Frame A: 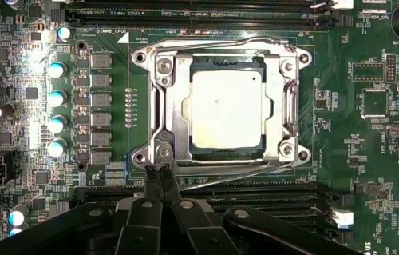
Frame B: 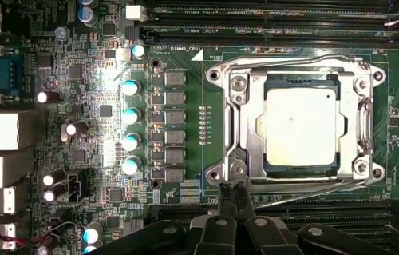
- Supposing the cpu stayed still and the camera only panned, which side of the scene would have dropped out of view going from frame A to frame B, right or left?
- right
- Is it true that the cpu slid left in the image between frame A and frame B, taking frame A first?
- no
